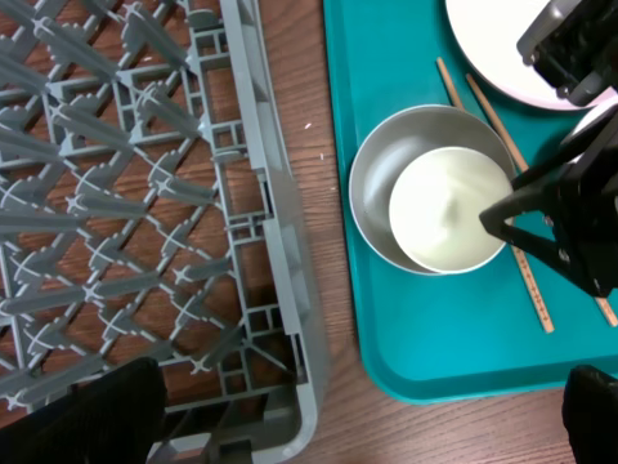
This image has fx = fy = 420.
Input: Distance, please: fingertips to the white plate at (x=488, y=21). (in centimetres)
Output: 33.4
Input: Along the approach direction, how far must the gripper still advance to reach the white dish at (x=451, y=184)? (in centimetres)
Output: 17.3
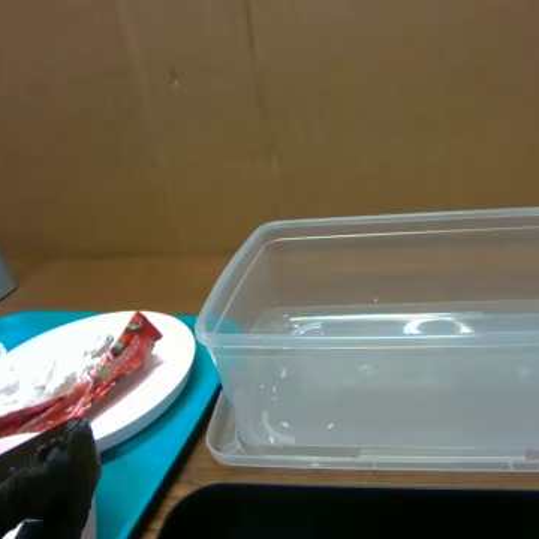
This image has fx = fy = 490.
Input: Distance, please: fingertips to the teal tray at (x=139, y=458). (in centimetres)
Output: 29.4
Input: Along the approach direction, how far must the gripper still advance to reach the white plate at (x=145, y=391)? (in centimetres)
Output: 24.7
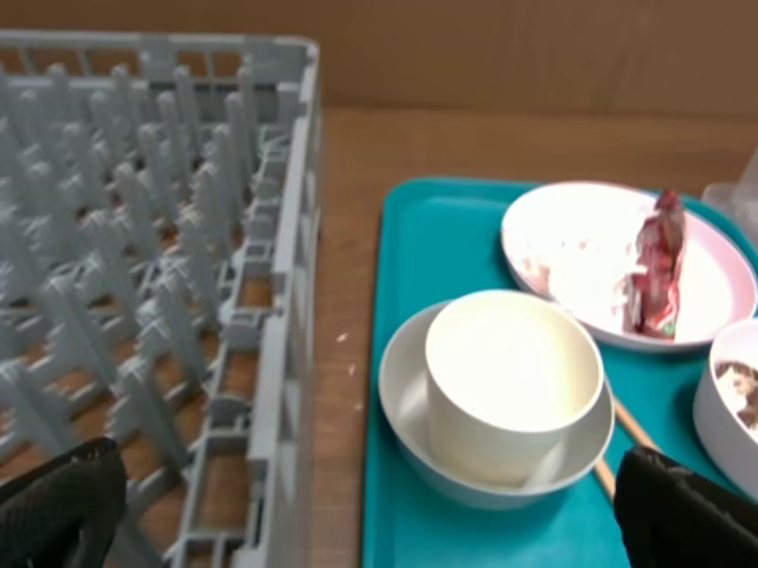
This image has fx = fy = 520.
Input: Distance, please: fingertips to the cup. (in centimetres)
Output: 14.0
Input: Along the approach direction, how far must the gripper still advance to reach the chopstick at (x=632, y=428)? (in centimetres)
Output: 15.9
